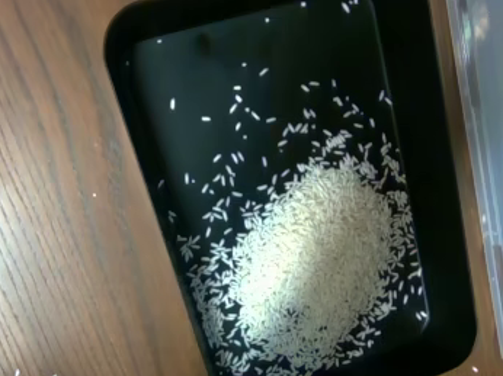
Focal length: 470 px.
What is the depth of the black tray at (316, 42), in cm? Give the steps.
Real size: about 18.9 cm
Edges: (165, 237), (448, 144)
Size in pixels = sqrt((448 - 165)^2 + (237 - 144)^2) = 298 px
Distance from the camera = focal length * real size / size in pixels = 470 * 18.9 / 298 = 29.8 cm
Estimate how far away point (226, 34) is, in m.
0.28
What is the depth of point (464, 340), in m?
0.34
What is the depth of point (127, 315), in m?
0.31
